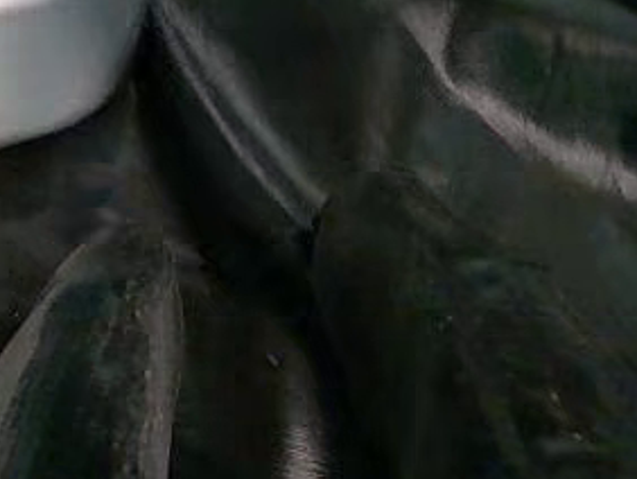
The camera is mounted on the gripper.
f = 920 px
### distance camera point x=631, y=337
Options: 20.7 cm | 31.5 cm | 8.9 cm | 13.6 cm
13.6 cm

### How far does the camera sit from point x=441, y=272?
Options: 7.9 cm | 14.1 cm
7.9 cm

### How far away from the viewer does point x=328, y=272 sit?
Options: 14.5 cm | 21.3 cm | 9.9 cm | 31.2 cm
9.9 cm

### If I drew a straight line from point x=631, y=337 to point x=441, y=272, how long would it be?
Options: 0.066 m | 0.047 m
0.066 m

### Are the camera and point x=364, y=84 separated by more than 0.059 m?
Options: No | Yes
Yes

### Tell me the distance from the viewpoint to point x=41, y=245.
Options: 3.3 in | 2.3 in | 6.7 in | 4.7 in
4.7 in

